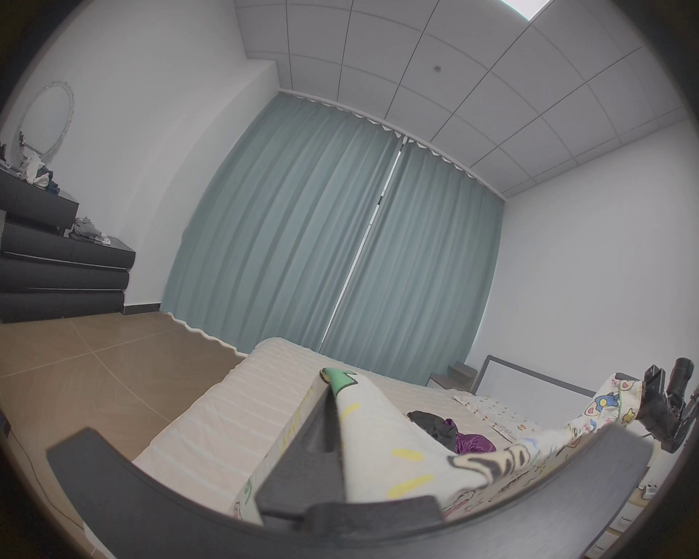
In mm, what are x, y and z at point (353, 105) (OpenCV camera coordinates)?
(52, -2035, 1713)

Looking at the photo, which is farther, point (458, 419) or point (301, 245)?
point (301, 245)

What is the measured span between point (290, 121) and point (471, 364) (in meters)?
3.42

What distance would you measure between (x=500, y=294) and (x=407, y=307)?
44.58 inches

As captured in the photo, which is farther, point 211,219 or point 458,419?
point 211,219

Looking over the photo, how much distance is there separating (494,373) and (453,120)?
2571 millimetres

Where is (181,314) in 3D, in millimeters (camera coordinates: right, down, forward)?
(-1660, 344, 1476)

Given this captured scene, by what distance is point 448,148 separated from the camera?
1812 millimetres

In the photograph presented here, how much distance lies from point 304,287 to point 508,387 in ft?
6.67

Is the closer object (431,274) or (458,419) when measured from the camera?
(458,419)

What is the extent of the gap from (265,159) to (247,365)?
1883mm

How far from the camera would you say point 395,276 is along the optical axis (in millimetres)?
1768

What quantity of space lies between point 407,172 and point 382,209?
22.78 inches

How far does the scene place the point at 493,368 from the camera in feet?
4.77

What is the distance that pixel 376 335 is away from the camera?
5.647ft

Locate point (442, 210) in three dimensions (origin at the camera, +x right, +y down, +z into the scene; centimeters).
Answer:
(103.7, -76.6, 188.7)

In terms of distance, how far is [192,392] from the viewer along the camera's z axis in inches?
32.14

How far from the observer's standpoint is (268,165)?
1.64m

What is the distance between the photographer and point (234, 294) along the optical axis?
1561mm

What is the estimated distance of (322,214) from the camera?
1690mm

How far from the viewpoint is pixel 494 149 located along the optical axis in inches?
58.34
